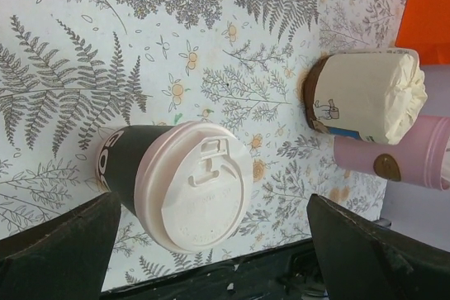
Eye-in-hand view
the cup at (182, 176) horizontal side vs hand = left
the cup at (182, 176) ahead of fingertips along the approach axis = 32 mm
gripper advance needed to reach the pink holder at (414, 161) = 206 mm
